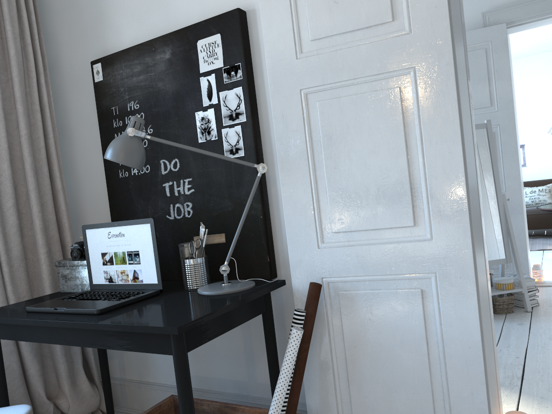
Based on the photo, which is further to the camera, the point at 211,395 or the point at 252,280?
the point at 211,395

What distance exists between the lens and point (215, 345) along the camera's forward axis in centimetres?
233

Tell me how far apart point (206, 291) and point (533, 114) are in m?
7.55

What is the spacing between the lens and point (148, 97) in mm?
2315

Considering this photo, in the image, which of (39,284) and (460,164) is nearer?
(460,164)

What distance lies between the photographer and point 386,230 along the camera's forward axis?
173 centimetres

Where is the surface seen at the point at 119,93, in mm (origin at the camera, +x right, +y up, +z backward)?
(-786, 616, -2408)

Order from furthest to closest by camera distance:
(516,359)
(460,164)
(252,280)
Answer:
(516,359) > (252,280) > (460,164)

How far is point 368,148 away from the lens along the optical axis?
67.8 inches

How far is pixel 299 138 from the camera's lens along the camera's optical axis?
5.95ft

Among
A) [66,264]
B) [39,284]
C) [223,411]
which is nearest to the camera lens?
[223,411]

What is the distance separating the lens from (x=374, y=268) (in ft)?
5.75

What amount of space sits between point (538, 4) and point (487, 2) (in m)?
0.42

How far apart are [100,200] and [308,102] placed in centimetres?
142

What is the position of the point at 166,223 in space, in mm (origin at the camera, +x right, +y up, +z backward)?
(-536, -40, -2335)

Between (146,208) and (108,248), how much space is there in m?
0.37

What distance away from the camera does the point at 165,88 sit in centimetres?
225

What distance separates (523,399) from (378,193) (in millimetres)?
1372

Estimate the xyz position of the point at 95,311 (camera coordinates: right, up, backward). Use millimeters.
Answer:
(-633, -337, -1679)

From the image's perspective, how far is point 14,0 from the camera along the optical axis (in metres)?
2.49

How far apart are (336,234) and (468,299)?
512 millimetres

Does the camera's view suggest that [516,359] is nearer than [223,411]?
No

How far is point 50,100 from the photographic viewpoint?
260cm
